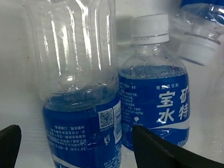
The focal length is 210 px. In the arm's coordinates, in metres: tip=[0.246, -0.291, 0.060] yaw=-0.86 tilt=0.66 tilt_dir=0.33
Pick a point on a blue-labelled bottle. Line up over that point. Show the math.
Blue-labelled bottle: pixel (78, 104)
Going straight down, the gripper lands at: (75, 129)
Error right in the picture ≈ 0.003 m
Error up in the picture ≈ 0.019 m
Picture right, in the arm's axes = (cos(yaw), sin(yaw)) = (cos(-0.86), sin(-0.86)) = (0.652, -0.758)
Picture up, in the arm's axes = (-sin(yaw), cos(yaw)) = (0.758, 0.652)
Move = error right × picture right + error up × picture up = 0.003 × (0.652, -0.758) + 0.019 × (0.758, 0.652) = (0.016, 0.010) m
New position = tip + move = (0.246, -0.291) + (0.016, 0.010) = (0.262, -0.281) m
Distance to move = √(0.016² + 0.010²) = 0.019 m
Already lined up (within 0.02 m)? 0.019 < 0.02, so yes
